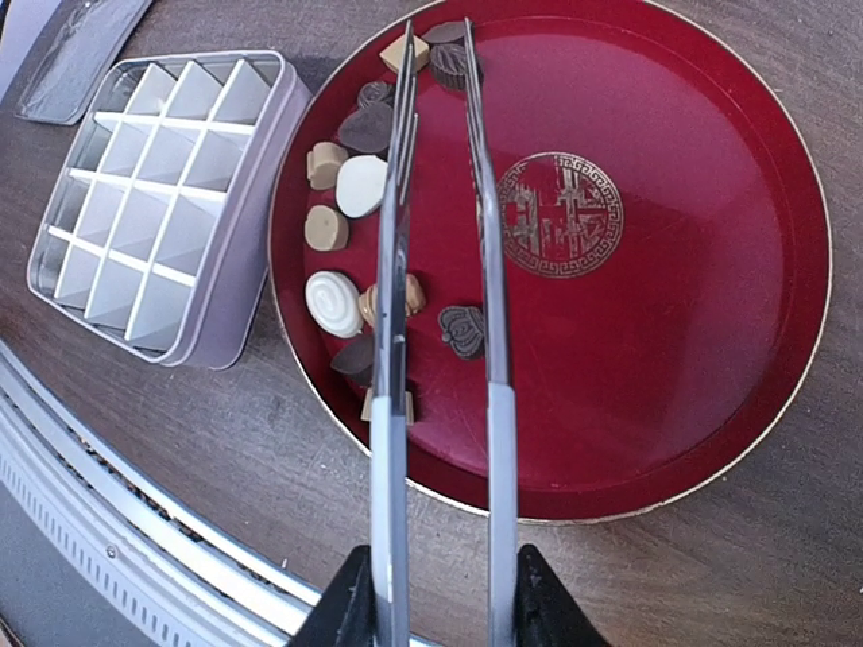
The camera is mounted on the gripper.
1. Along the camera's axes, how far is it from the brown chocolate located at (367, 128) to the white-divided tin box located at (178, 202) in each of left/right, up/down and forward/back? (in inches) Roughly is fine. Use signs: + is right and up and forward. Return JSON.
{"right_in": -4, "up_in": -2, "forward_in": -1}
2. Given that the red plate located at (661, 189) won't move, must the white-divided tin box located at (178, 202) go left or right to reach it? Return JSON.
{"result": "right"}
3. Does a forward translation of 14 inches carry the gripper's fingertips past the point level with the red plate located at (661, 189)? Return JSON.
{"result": true}
